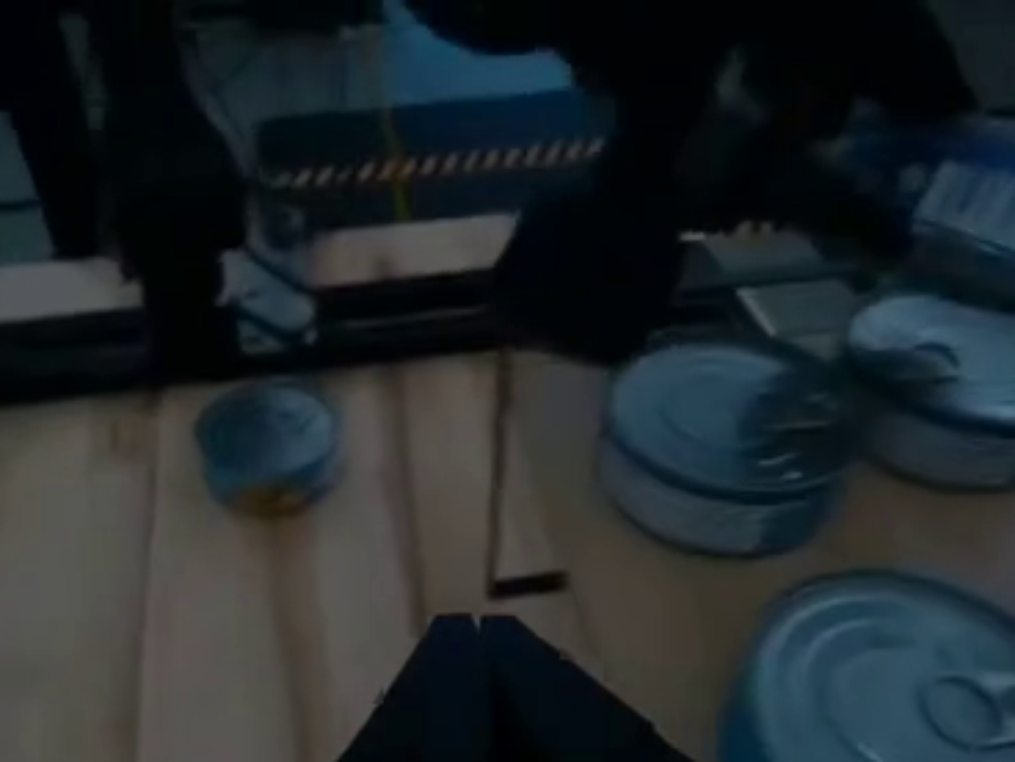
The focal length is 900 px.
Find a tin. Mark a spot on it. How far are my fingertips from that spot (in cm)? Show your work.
Where the fingertips would meet: pixel (476, 650), depth ~ 10.9 cm
Tin: pixel (729, 437), depth ~ 28.8 cm
Forward = object depth - fingertip depth = 28.8 - 10.9 = 17.9 cm
Right of the fingertips ~ 9.9 cm
Down from the fingertips ~ -3.8 cm
Straight-line distance = sqrt(forward**2 + right**2 + down**2) = sqrt(17.9**2 + 9.9**2 + (-3.8)**2) = 20.8 cm
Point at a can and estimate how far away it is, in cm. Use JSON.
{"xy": [908, 724], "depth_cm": 21.6}
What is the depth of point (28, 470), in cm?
55.3
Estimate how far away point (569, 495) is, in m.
0.313
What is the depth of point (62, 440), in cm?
57.3
